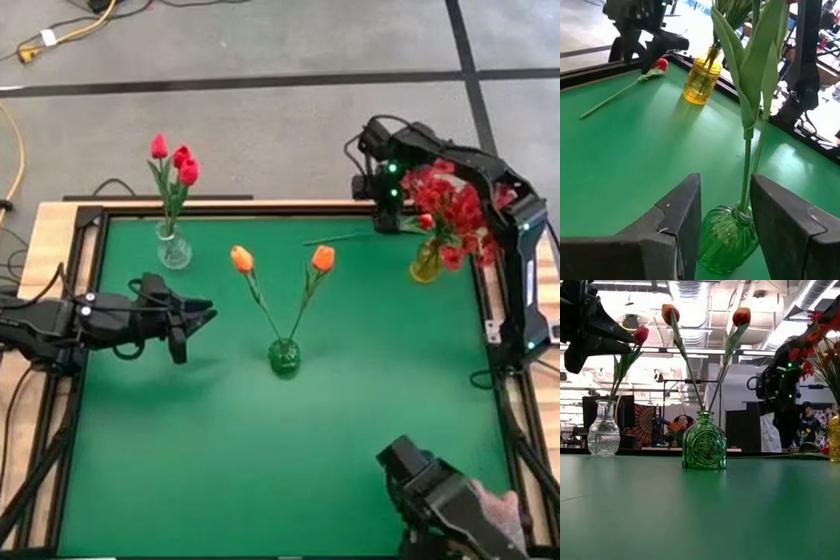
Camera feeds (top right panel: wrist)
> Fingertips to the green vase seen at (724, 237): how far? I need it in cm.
17.8
